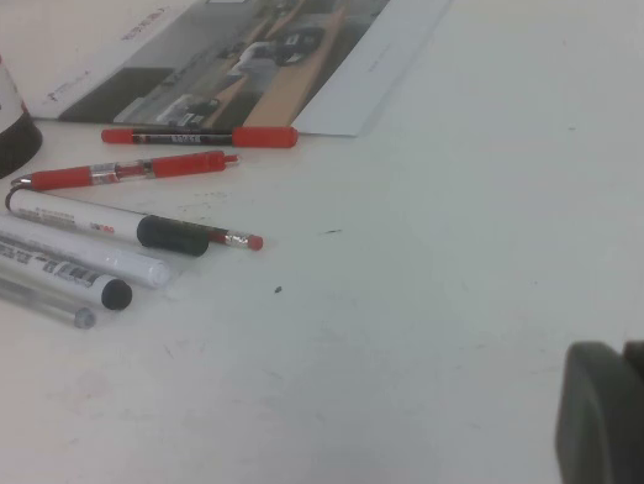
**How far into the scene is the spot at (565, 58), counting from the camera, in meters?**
0.476 meters.

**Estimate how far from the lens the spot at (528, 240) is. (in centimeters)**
Close to 34.7 centimeters.

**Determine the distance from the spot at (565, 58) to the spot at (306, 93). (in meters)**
Around 0.165 meters, point to point.

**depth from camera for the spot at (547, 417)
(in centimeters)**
Maybe 26.7 centimeters.

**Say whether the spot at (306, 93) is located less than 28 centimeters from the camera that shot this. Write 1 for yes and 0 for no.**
0

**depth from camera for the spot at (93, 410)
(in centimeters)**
It's about 31.5 centimeters away.

